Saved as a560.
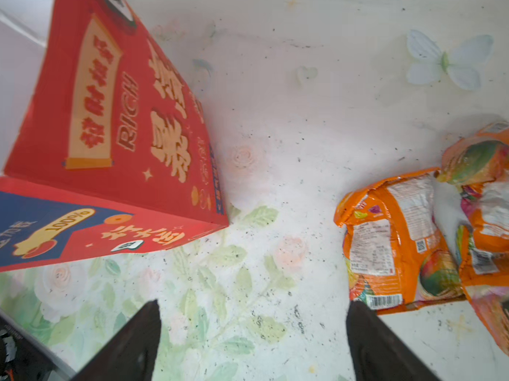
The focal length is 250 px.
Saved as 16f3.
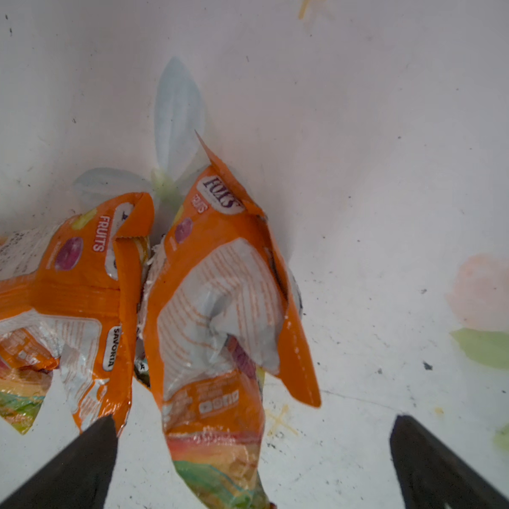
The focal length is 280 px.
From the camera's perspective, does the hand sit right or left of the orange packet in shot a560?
left
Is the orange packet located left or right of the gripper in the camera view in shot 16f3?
left
